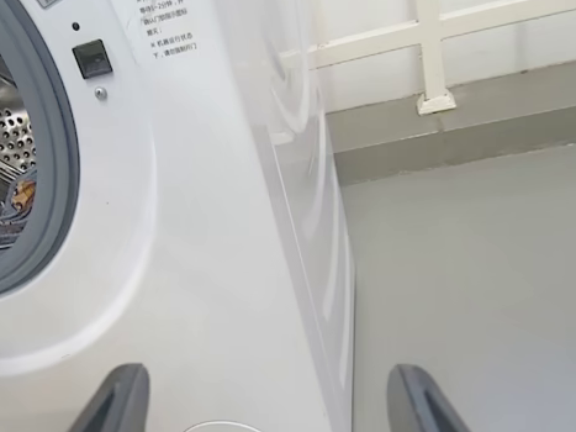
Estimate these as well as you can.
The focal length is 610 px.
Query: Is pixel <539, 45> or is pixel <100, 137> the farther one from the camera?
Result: Pixel <539, 45>.
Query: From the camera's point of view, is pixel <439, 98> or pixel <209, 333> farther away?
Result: Pixel <439, 98>.
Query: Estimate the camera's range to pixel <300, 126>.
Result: 55.0 centimeters.
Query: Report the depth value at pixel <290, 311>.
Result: 46.6 centimeters.
